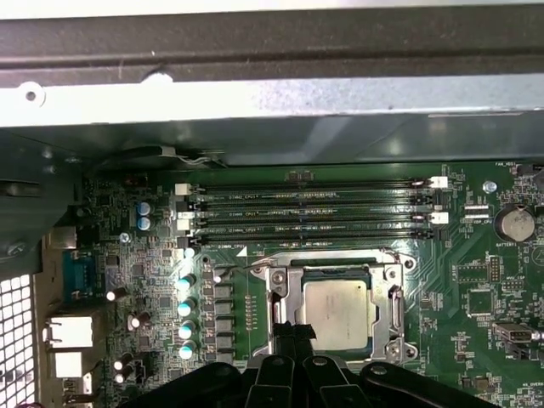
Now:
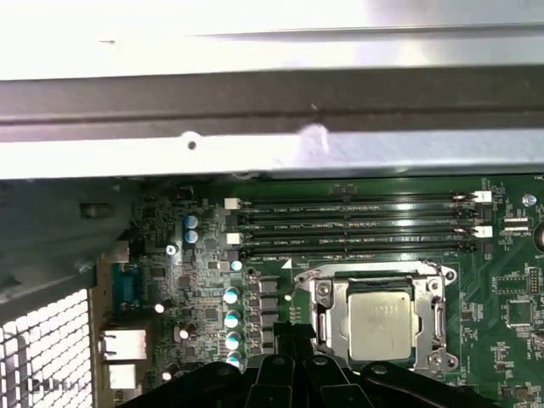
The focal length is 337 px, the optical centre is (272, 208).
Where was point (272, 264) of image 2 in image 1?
[227, 252]
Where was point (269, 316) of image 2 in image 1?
[223, 305]
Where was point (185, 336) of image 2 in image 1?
[137, 324]
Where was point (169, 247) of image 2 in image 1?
[123, 235]
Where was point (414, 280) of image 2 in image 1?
[371, 269]
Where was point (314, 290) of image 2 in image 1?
[269, 278]
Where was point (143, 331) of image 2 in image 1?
[89, 318]
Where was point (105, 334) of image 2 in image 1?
[51, 321]
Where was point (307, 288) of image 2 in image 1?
[262, 276]
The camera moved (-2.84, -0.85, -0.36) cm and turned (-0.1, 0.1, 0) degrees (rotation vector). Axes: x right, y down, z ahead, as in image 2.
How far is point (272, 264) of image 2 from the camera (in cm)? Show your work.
In image 1: (227, 252)
Lens distortion: small
With the camera's turn undone = (227, 252) rotated by (0.1, -0.1, 0) degrees = (226, 251)
Disparity in x = 226 - 272 = -46 px
Pixels from centre = 226 - 272 = -46 px
Depth = (focal length · move right - pixels from centre · move ahead) / disparity = (337 · (-2.84) - (-46) · (-0.36)) / (-46) = (-957.08 - 16.56) / (-46) = -973.64 / (-46) = 21.2 cm
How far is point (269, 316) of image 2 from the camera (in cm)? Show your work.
In image 1: (223, 305)
Lens distortion: small
With the camera's turn undone = (223, 305) rotated by (0.1, -0.1, 0) degrees = (222, 304)
Disparity in x = 222 - 269 = -47 px
Pixels from centre = 222 - 272 = -50 px
Depth = (focal length · move right - pixels from centre · move ahead) / disparity = (337 · (-2.84) - (-50) · (-0.36)) / (-47) = (-957.08 - 18) / (-47) = -975.08 / (-47) = 20.7 cm
